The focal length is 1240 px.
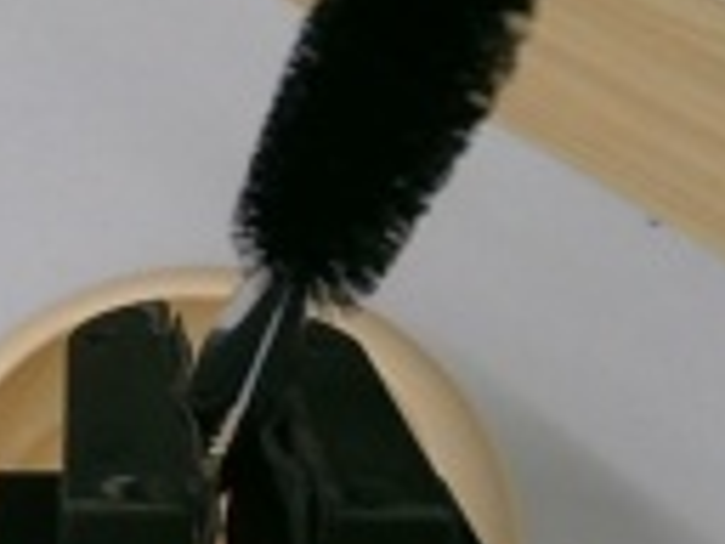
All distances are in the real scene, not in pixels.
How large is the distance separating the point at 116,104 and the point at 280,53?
5.0 centimetres

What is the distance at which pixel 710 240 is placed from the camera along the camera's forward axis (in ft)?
1.209

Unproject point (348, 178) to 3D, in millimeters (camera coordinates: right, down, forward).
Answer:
(-1, -6, 83)

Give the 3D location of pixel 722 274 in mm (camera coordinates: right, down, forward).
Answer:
(87, 1, 336)

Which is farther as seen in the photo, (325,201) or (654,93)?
(654,93)

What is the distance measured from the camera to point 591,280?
0.333 meters

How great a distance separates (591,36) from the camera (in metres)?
0.407

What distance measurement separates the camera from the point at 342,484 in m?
0.080

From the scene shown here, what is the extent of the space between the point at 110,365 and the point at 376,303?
23.2cm

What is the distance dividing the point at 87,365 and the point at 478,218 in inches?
9.86

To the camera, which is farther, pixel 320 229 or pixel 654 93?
pixel 654 93

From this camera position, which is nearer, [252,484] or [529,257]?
[252,484]

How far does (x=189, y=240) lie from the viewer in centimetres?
33.0

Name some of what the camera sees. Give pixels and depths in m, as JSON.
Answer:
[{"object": "bristles", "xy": [404, 59], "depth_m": 0.079}]

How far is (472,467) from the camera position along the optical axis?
0.194 meters

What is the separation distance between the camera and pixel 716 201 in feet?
1.232

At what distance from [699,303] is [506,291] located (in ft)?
0.150

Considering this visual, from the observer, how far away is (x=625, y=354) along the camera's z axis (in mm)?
322
